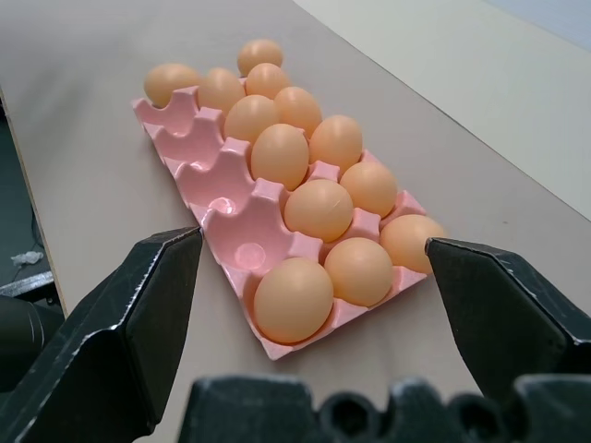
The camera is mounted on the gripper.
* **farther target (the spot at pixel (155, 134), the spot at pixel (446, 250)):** the spot at pixel (155, 134)
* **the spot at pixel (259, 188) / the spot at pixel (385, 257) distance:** 0.09 m
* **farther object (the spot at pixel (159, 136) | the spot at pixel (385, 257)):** the spot at pixel (159, 136)
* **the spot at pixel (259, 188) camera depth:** 0.23 m
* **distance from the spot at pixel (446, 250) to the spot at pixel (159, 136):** 0.22 m
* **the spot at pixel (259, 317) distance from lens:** 0.18 m
